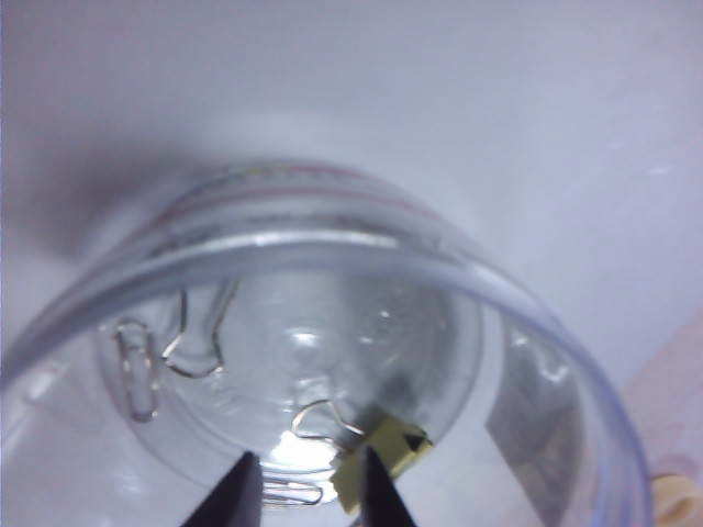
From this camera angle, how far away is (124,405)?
0.13 metres

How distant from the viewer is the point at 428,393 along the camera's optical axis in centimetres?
14.2

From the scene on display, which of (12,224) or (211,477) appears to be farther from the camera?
(211,477)

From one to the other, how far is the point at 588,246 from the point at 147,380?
0.386 feet

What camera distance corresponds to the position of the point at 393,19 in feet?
0.34

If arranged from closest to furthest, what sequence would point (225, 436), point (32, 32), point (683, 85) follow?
point (32, 32), point (683, 85), point (225, 436)

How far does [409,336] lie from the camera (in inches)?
5.22

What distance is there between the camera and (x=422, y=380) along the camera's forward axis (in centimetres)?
13.9

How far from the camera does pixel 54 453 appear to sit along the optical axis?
128 millimetres

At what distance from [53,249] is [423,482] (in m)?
0.12

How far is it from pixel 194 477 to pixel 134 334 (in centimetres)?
4.6

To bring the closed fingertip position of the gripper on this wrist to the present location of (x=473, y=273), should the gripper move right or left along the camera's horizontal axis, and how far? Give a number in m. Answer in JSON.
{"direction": "right", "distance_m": 0.038}

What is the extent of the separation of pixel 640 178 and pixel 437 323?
0.06 metres

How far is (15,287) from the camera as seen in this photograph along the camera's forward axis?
4.38 inches

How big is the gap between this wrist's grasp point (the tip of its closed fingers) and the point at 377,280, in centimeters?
4.6

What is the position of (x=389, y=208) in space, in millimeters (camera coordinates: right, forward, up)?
(7, 117, 13)

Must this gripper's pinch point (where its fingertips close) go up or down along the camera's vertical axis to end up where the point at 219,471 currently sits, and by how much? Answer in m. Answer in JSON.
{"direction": "down", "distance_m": 0.020}

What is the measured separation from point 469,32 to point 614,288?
3.00 inches

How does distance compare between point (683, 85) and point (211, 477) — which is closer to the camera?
point (683, 85)

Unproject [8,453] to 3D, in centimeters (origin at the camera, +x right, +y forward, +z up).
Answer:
(-8.8, 12.5, -4.8)

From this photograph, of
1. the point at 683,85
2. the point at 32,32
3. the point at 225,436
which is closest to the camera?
the point at 32,32

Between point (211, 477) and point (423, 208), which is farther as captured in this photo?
point (211, 477)

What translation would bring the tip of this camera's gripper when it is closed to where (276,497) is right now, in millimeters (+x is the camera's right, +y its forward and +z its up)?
(-16, 53, -31)

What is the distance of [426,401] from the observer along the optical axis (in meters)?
0.14

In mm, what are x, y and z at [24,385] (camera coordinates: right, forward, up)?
(-81, 120, -29)

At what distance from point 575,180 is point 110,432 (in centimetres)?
13.4

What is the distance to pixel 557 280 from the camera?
13.0 centimetres
